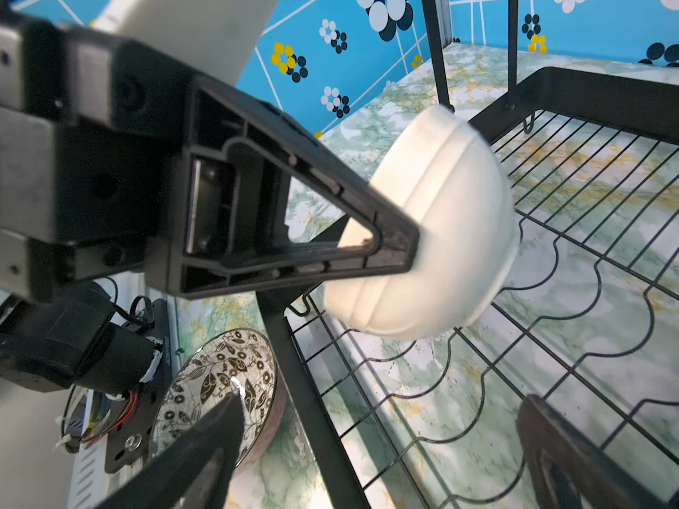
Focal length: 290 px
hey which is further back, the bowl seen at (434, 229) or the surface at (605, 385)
the surface at (605, 385)

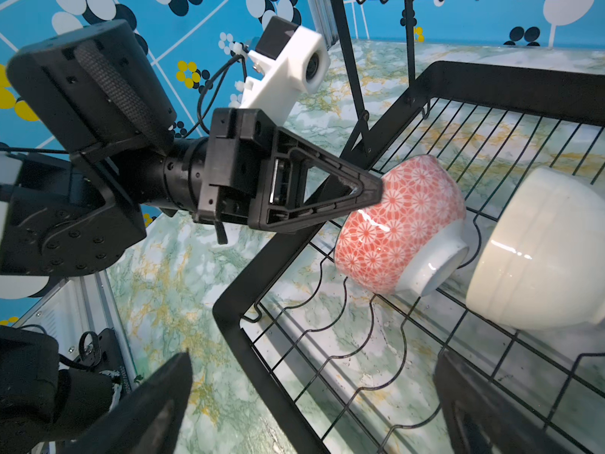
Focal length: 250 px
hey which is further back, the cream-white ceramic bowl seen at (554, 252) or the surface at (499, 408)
the cream-white ceramic bowl seen at (554, 252)

